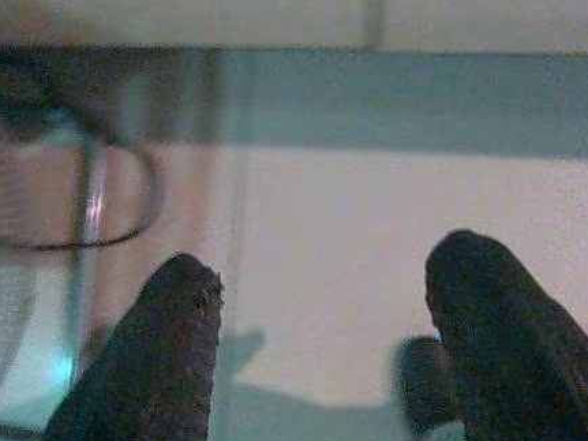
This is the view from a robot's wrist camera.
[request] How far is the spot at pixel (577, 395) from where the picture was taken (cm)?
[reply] About 6.3 cm
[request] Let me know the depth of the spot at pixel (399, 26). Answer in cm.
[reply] About 50.1 cm
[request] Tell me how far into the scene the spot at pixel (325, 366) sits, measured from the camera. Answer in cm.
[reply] About 63.1 cm
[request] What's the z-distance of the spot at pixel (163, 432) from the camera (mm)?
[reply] About 68 mm
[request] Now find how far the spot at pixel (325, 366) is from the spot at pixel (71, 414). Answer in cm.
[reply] About 58.7 cm
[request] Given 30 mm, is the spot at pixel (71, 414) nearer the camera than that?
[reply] No
